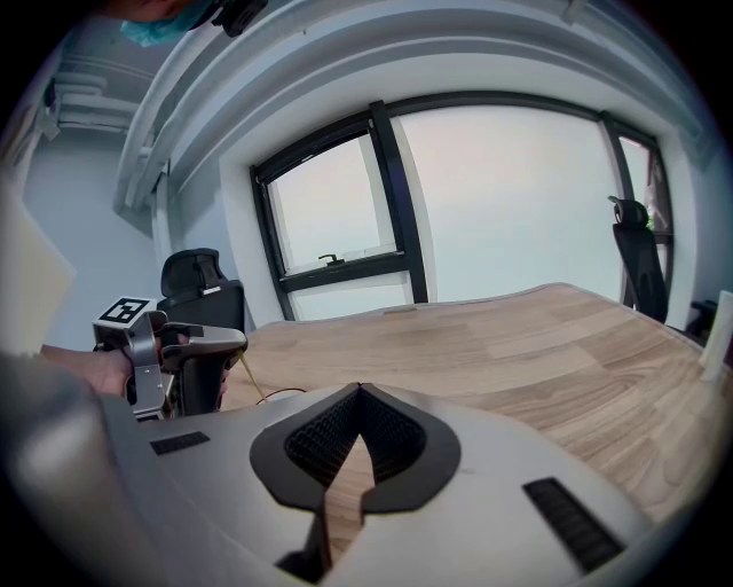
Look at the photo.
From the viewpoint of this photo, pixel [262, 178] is 92.9 cm away.
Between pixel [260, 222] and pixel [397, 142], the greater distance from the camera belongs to pixel [260, 222].
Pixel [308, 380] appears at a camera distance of 33.3 cm.
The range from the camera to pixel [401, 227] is 80.9 cm.
